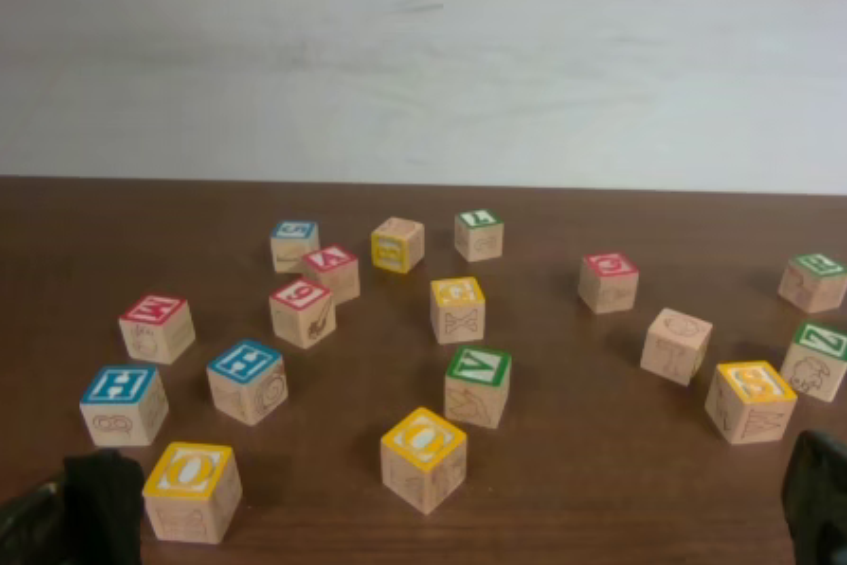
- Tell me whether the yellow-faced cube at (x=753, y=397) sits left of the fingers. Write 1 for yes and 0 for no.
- 0
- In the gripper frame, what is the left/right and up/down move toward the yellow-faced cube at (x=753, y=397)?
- 6.4 inches right; 5.2 inches down
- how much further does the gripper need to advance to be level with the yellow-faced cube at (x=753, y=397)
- around 7.4 inches
